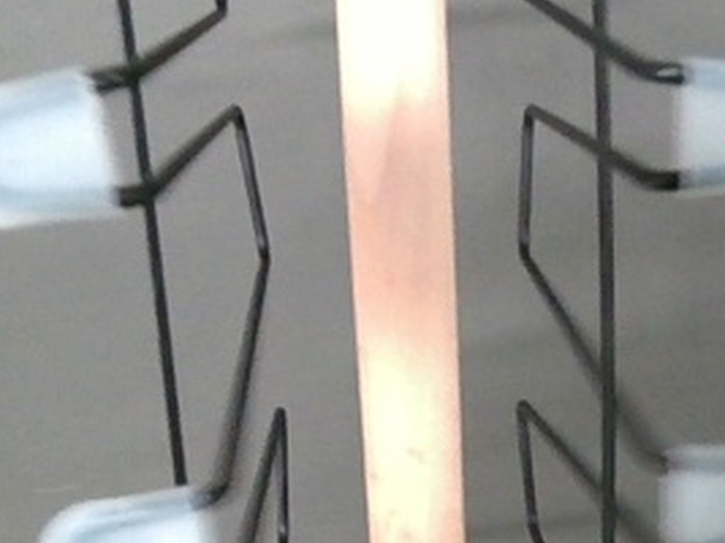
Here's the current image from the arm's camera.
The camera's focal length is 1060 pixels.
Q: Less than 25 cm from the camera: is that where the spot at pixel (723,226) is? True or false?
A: False
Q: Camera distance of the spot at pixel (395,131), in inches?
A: 5.1 in
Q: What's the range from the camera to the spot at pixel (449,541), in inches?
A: 5.5 in
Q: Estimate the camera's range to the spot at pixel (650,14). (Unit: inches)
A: 17.6 in
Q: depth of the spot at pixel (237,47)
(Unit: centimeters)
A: 45.6 cm
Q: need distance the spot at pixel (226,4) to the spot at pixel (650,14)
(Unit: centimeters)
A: 17.8 cm
